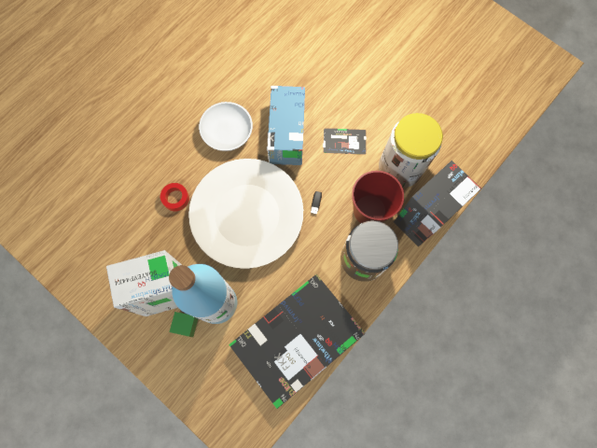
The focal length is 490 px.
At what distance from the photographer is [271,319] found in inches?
34.42

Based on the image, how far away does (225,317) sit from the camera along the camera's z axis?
85.4 centimetres

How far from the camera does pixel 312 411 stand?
1669mm

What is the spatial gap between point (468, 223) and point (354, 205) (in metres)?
1.127

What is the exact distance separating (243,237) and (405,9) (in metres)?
0.614

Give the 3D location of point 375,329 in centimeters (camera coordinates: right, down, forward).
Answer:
(27.2, 37.4, 174.2)

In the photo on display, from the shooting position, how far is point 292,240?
3.000 feet

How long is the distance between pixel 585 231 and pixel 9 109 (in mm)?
1882

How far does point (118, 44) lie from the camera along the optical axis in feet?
3.433

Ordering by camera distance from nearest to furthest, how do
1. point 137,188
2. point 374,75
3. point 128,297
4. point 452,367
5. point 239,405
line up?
1. point 128,297
2. point 239,405
3. point 137,188
4. point 374,75
5. point 452,367

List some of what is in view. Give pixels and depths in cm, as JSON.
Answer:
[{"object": "cup", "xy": [377, 197], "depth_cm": 95.9}, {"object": "jar", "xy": [368, 251], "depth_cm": 80.8}, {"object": "box", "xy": [286, 125], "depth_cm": 92.3}]

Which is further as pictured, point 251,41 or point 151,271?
point 251,41

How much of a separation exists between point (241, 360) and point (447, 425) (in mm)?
1099

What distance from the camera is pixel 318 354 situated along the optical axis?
33.85 inches

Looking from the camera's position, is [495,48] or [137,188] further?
[495,48]

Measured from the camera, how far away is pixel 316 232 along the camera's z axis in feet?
3.094

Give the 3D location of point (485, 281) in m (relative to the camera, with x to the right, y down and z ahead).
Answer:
(0.680, 0.209, 1.793)

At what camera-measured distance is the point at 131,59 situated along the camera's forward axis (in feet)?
3.403
